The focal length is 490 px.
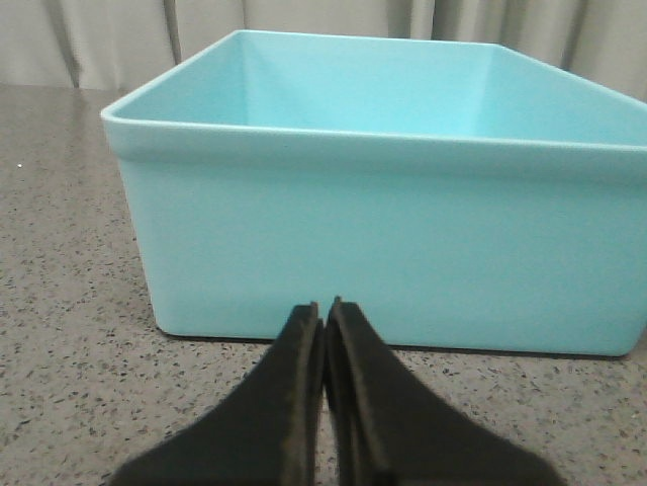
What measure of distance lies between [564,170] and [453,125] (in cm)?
31.2

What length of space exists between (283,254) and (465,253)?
0.072 metres

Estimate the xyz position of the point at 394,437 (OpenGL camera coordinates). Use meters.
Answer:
(0.009, -0.028, -0.064)

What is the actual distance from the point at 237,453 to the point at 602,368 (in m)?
0.214

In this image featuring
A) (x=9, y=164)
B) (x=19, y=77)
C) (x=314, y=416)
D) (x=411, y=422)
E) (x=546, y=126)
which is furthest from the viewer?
(x=19, y=77)

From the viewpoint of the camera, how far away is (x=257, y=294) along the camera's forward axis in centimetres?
20.8

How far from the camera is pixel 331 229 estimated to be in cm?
19.1

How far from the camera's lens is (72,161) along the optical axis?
413 millimetres

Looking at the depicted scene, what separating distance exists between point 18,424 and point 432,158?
0.579 feet

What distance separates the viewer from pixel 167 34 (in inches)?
24.44

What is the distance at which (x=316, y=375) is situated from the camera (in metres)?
0.103

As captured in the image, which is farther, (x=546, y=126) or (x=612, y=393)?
(x=546, y=126)

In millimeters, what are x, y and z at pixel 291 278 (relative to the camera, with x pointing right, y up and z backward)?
(-13, -24, -204)

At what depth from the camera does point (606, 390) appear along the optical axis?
0.691 ft

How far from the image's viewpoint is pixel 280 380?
0.269 ft

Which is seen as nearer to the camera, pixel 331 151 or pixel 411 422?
pixel 411 422

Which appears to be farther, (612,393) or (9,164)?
(9,164)

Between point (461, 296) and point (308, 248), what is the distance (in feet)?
0.221

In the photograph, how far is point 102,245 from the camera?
0.294m

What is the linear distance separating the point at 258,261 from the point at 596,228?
13.1cm

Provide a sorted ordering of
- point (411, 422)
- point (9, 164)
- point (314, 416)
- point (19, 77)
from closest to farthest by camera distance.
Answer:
point (411, 422) → point (314, 416) → point (9, 164) → point (19, 77)

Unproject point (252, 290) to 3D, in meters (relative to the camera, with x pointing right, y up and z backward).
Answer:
(-0.030, -0.029, -0.207)

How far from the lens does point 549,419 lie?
195mm
